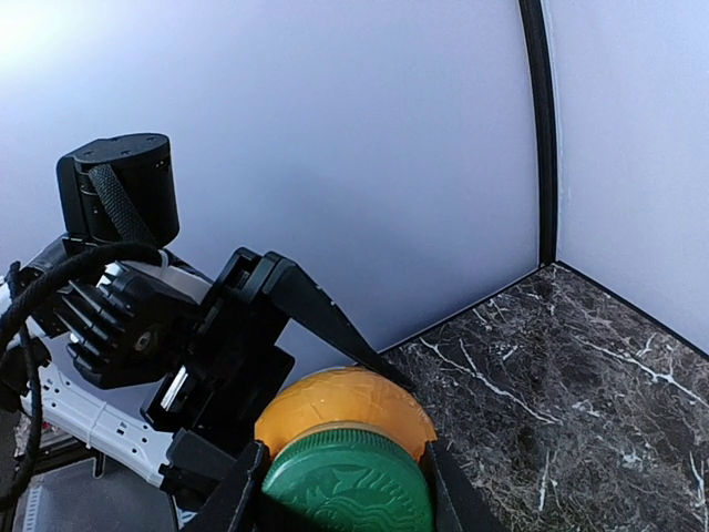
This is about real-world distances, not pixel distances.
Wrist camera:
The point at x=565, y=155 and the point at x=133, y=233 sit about 72.4 cm from each other.
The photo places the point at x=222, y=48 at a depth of 40.8 cm.
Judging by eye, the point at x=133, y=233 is 17.4 cm from the camera.
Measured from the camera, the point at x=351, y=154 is 53.1 cm away.
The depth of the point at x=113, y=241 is 17.8 cm.
